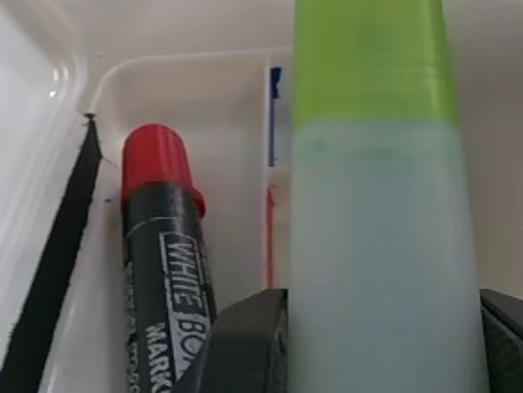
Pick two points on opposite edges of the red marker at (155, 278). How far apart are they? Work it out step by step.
Physical span ≈ 1.7 cm
Endpoints: (125, 280), (209, 277)
Apparent span = √((209 − 125)² + (280 − 277)²) = 84 px
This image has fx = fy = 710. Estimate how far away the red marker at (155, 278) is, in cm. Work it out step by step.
Distance = focal length × physical span ÷ apparent span = 710 × 1.7 ÷ 84 = 14.4 cm
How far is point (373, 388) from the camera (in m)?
0.083
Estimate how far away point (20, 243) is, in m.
0.152
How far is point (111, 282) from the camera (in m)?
0.166
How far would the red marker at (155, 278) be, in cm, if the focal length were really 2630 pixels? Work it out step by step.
Distance = focal length × physical span ÷ apparent span = 2630 × 1.7 ÷ 84 = 53.2 cm
